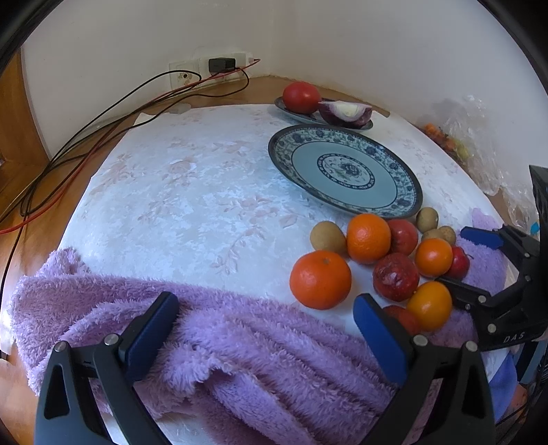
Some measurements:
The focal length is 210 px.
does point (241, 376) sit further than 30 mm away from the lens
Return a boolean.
true
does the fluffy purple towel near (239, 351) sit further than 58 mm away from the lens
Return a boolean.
true
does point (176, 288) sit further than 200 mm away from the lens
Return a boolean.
false
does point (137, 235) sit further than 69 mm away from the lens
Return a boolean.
true
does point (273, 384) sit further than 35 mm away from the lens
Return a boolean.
true
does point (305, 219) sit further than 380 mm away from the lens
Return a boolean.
false
